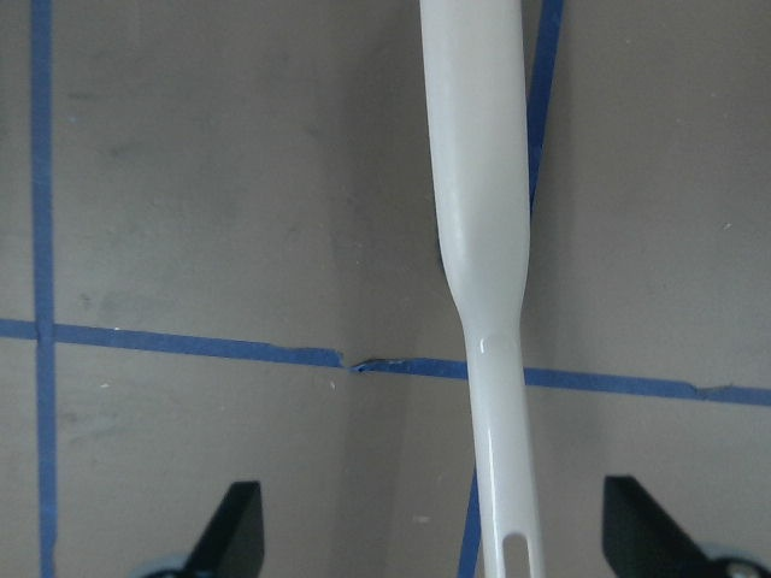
How far the fingers are from the white brush? Answer in a sentence.
Measured at the fingertips, my distance to the white brush is 6.5 in.
